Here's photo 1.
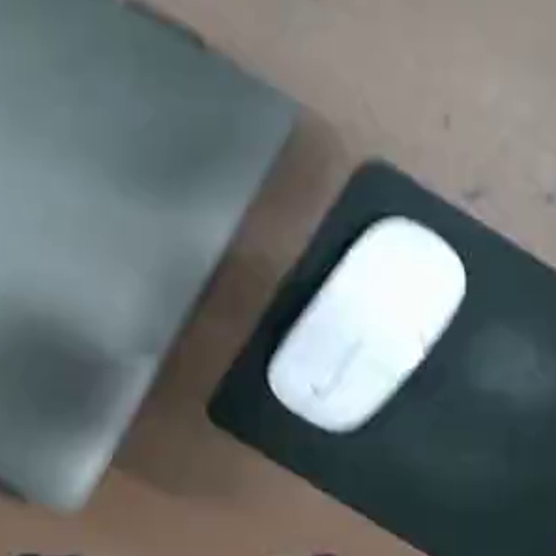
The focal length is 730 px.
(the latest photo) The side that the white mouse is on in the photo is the right.
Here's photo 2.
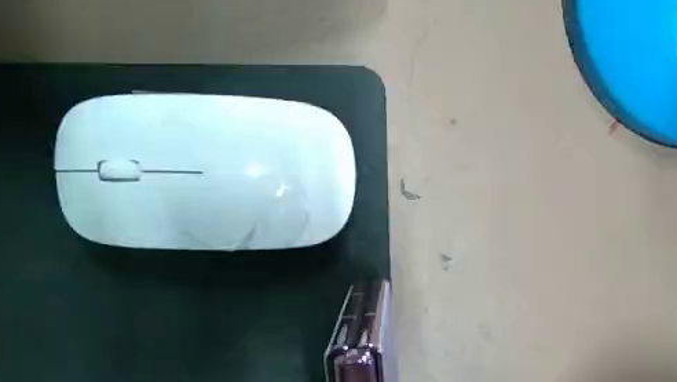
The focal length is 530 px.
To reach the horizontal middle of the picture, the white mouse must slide right.
